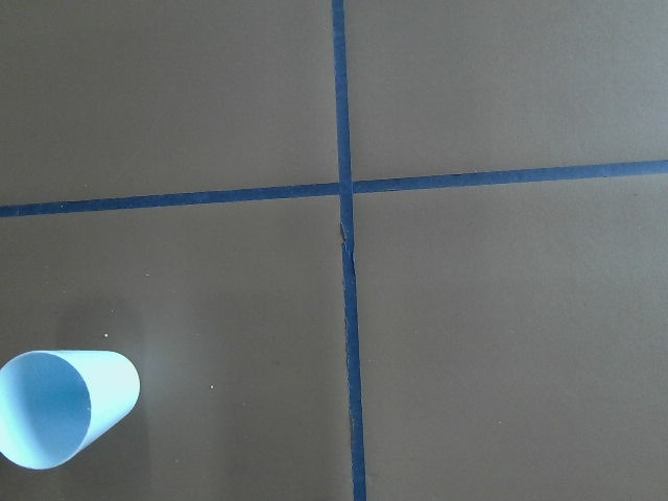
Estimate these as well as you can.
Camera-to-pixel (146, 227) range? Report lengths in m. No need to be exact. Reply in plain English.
Pixel (146, 227) sits about 0.41m away.
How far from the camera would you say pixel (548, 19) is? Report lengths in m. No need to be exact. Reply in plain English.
Looks like 0.39m.
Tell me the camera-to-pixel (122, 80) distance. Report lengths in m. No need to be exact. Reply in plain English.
0.42m.
